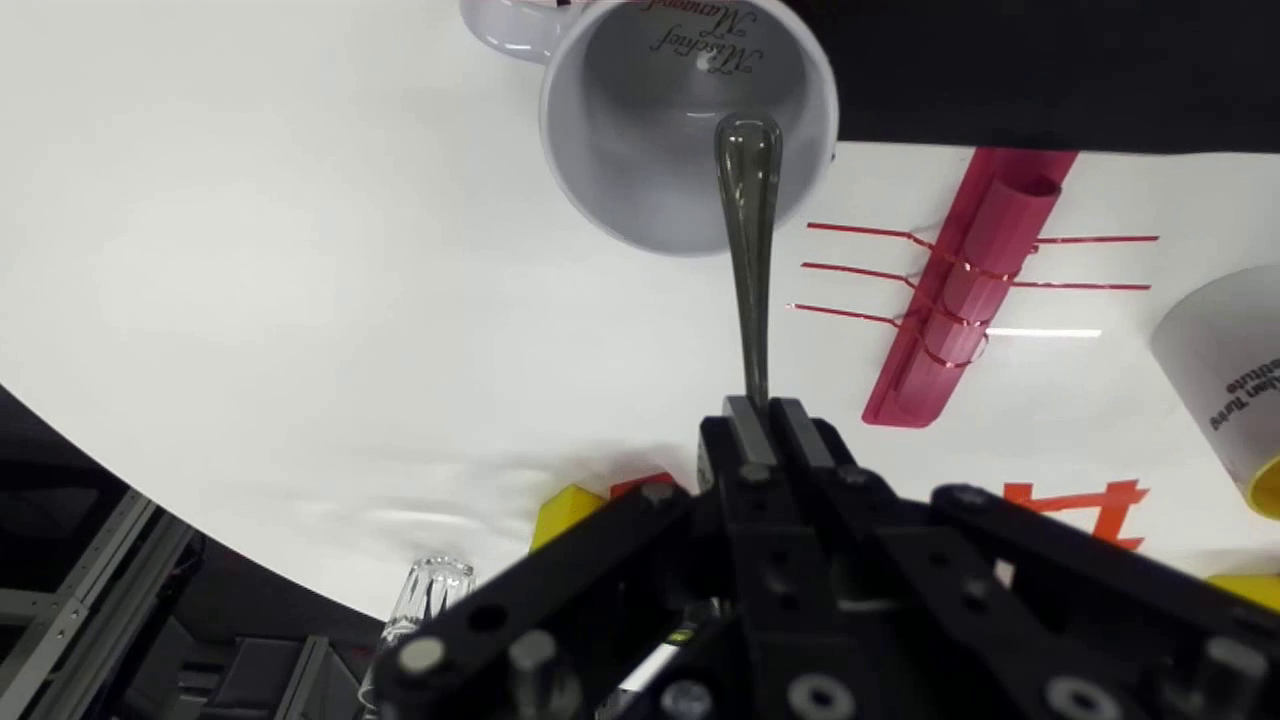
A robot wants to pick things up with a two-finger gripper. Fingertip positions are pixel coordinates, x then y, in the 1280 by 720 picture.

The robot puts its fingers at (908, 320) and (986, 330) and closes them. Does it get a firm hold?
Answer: Yes

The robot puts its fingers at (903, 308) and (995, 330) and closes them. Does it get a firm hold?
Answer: Yes

